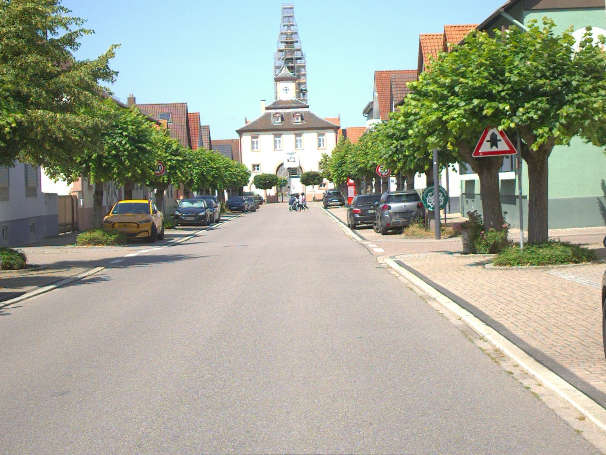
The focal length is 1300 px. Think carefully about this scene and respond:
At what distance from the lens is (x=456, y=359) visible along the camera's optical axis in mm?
12360

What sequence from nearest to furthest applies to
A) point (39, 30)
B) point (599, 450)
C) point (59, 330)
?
point (599, 450) → point (59, 330) → point (39, 30)

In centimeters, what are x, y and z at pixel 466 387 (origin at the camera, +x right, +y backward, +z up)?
(133, -1059, -130)

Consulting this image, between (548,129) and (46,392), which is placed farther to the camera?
(548,129)

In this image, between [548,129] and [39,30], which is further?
[39,30]

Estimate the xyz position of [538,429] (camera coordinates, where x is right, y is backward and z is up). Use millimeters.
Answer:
(1580, -8709, -1346)

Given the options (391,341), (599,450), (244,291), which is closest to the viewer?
(599,450)

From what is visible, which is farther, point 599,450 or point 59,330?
point 59,330

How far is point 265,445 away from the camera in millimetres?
8061

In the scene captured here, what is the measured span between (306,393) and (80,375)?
8.00 ft

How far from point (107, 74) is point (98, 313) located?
1338 centimetres

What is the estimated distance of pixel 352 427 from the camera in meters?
8.73

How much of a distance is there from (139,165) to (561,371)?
113ft

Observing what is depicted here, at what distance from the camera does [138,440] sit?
26.9 ft

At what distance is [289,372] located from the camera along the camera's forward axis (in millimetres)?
11380

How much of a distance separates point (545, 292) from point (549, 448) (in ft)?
37.4

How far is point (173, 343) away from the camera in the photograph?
44.8 feet

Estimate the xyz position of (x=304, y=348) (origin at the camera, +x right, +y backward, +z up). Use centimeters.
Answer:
(1, -1309, -121)

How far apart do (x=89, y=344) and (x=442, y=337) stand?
384 cm

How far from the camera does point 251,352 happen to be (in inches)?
508

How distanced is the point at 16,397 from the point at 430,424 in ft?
11.4

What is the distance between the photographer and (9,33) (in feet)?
91.7

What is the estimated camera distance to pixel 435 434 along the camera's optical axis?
27.8 ft
